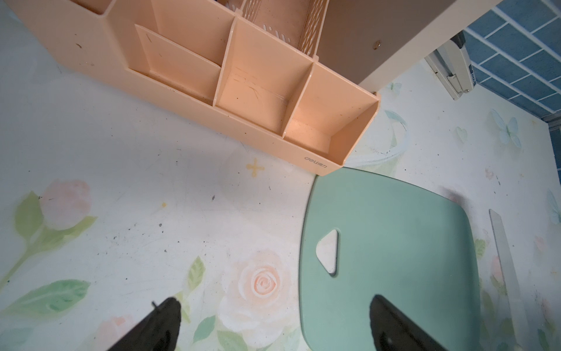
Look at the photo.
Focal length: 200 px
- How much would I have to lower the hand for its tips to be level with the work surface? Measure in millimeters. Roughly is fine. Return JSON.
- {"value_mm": 147}
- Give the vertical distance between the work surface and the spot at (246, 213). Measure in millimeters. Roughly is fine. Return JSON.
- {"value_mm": 0}
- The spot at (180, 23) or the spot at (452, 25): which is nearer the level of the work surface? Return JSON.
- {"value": "spot at (180, 23)"}
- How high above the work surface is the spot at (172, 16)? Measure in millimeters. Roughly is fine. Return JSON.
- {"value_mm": 63}
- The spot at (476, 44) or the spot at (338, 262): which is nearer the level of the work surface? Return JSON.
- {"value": "spot at (338, 262)"}
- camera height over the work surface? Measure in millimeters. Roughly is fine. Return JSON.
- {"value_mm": 245}
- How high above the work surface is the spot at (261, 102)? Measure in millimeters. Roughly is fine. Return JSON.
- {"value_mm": 35}
